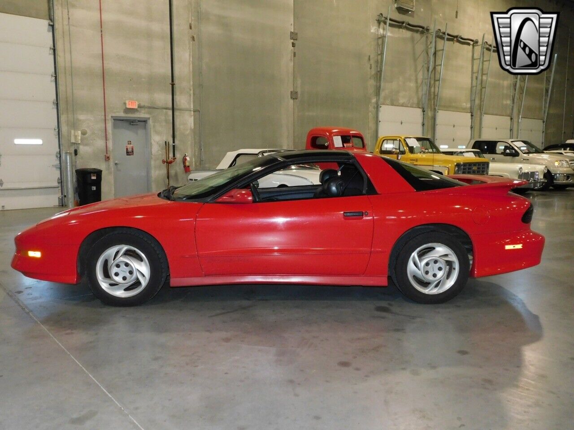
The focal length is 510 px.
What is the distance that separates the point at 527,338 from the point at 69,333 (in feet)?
10.6

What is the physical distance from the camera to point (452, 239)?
4.15 m

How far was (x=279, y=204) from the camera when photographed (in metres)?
4.10

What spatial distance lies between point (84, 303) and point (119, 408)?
6.14ft

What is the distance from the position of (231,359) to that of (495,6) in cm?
2354

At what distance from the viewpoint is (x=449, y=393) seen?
9.04 ft

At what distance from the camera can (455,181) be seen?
4.62m

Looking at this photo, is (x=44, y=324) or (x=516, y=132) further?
(x=516, y=132)

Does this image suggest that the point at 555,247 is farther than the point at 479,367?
Yes

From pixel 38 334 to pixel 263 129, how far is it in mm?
11547

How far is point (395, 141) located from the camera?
13.5 metres

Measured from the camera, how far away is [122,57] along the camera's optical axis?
11.9 meters

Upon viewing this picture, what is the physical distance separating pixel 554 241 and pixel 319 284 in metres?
4.64

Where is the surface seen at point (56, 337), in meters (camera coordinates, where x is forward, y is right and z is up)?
(3.52, -1.60, -0.86)

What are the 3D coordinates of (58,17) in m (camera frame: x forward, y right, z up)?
(10.95, -4.96, 4.29)

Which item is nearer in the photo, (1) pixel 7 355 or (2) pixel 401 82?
(1) pixel 7 355

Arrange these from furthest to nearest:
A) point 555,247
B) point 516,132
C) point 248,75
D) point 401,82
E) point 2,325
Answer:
point 516,132
point 401,82
point 248,75
point 555,247
point 2,325

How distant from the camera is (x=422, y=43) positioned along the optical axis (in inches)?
752

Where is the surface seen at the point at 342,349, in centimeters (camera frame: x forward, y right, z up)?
(333, 36, -89)

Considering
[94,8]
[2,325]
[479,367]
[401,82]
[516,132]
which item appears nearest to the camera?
[479,367]

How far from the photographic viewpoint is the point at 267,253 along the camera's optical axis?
402 centimetres

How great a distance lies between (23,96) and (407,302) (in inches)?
384

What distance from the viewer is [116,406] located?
102 inches
